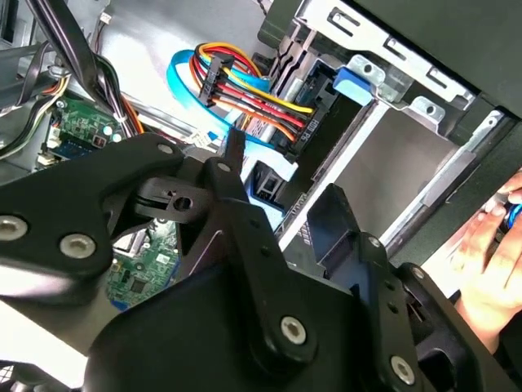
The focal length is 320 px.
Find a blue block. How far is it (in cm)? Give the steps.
Position in the image: (352, 86)
Edge pixels: (337, 77), (372, 98)
Apparent size = √((372 − 337)² + (98 − 77)²) = 41 px
Actual size ≈ 1.8 cm
Distance = focal length × actual size ÷ apparent size = 320 × 1.8 ÷ 41 = 14.0 cm
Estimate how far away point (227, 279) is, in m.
0.077
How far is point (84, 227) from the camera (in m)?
0.066
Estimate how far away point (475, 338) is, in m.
0.094
